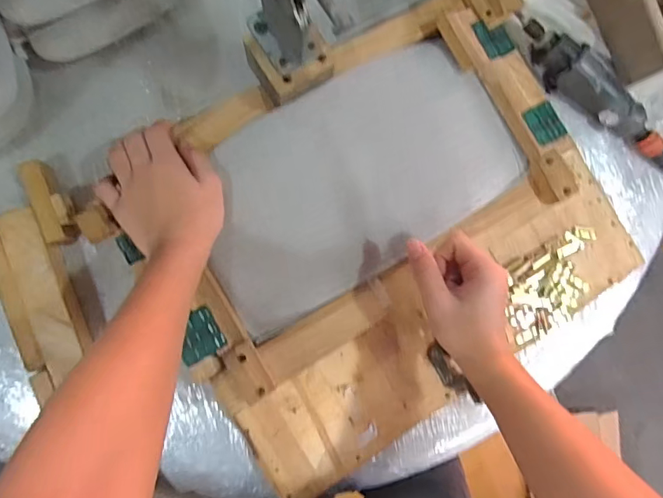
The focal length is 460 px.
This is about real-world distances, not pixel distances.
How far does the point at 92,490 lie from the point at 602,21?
75.4cm

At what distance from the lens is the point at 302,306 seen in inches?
19.09

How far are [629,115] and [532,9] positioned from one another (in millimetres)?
191

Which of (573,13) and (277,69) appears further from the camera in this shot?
(573,13)

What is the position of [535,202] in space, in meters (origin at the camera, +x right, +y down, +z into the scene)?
(0.243, -0.056, 0.540)

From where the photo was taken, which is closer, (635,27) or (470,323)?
(470,323)

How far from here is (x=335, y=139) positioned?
475 millimetres

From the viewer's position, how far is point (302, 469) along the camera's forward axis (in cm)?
52.2

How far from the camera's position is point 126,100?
53.8 cm

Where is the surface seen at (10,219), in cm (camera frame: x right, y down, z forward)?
(-33.1, -3.0, 47.2)

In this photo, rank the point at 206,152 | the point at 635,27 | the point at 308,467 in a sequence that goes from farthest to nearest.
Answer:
the point at 635,27 → the point at 308,467 → the point at 206,152

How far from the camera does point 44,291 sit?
1.571ft

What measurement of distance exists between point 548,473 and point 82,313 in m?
0.48

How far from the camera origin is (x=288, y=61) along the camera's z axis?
44.8cm

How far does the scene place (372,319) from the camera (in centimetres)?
50.3

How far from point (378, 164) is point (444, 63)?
0.470ft

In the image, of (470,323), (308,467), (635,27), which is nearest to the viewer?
(470,323)

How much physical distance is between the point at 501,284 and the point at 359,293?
0.485 feet

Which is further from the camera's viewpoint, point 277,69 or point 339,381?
point 339,381

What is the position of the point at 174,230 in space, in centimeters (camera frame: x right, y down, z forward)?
(-14.4, -1.7, 41.8)

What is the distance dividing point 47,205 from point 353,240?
0.33 metres

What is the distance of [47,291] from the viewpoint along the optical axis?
48.0 cm

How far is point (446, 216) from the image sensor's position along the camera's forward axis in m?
0.51
